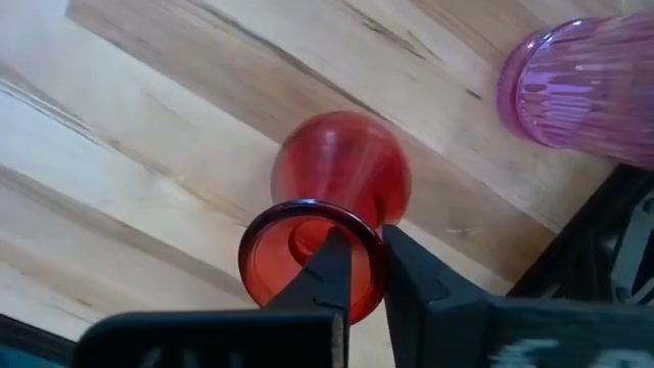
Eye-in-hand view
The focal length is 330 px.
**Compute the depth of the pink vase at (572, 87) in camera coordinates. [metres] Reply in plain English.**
The pink vase at (572, 87) appears at a camera distance of 0.146 metres.

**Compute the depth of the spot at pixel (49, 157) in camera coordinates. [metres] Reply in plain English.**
The spot at pixel (49, 157) appears at a camera distance of 0.176 metres.

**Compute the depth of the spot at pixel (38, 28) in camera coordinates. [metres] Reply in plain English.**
The spot at pixel (38, 28) appears at a camera distance of 0.158 metres.

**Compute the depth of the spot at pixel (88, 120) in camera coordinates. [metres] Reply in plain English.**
The spot at pixel (88, 120) appears at a camera distance of 0.172 metres.

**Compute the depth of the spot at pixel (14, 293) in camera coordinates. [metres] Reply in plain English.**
The spot at pixel (14, 293) appears at a camera distance of 0.199 metres.

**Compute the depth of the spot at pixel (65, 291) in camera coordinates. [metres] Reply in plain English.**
The spot at pixel (65, 291) appears at a camera distance of 0.201 metres.

